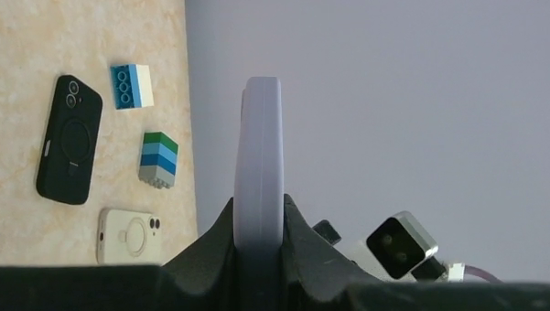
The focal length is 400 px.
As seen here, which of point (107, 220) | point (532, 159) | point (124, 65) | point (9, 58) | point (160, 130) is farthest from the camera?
point (532, 159)

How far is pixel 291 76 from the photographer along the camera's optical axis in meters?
0.856

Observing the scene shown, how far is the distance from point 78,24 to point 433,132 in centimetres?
65.5

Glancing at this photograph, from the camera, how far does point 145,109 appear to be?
65.9 cm

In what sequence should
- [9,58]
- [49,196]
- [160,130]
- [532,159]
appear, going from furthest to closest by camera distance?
[532,159] → [160,130] → [49,196] → [9,58]

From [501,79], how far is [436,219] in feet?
0.978

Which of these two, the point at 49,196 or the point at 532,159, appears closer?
the point at 49,196

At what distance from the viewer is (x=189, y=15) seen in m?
0.904

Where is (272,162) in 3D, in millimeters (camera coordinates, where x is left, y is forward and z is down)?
(1, 107, 2)

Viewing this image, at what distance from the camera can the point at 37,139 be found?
1.397 ft

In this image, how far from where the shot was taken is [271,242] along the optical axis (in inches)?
3.84

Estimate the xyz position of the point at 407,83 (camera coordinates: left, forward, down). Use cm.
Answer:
(-26.8, 80.7, -14.6)

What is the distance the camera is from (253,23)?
0.874 metres

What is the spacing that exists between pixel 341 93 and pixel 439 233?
342 millimetres

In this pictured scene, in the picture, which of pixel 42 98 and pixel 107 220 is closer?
pixel 42 98

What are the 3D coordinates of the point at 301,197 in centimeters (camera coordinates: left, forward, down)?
(-5.6, 85.2, 8.9)

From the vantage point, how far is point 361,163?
826 millimetres

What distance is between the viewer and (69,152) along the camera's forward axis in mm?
458

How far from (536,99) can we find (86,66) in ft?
2.573

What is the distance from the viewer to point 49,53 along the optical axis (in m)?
0.451

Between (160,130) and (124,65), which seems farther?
(160,130)

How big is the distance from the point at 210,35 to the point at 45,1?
1.546 feet

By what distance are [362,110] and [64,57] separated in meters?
0.563
